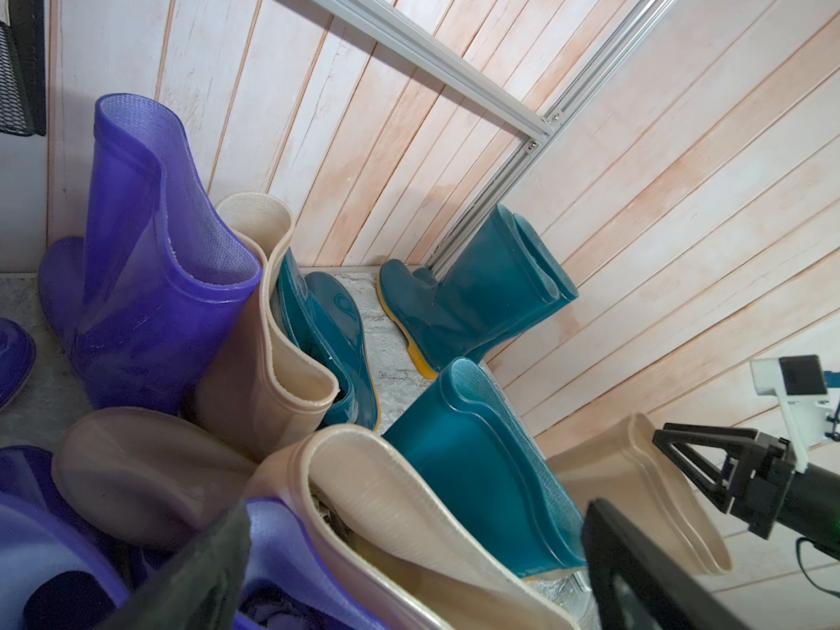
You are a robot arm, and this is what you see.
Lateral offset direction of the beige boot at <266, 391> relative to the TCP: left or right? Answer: Left, that's it.
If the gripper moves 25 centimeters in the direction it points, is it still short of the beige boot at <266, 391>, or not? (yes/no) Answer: No
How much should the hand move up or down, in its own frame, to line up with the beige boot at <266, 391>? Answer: Shift 4.7 centimeters down.
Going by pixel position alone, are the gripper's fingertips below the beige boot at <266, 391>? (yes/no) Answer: Yes.
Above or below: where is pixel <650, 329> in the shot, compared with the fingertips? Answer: In the shot, pixel <650, 329> is above the fingertips.
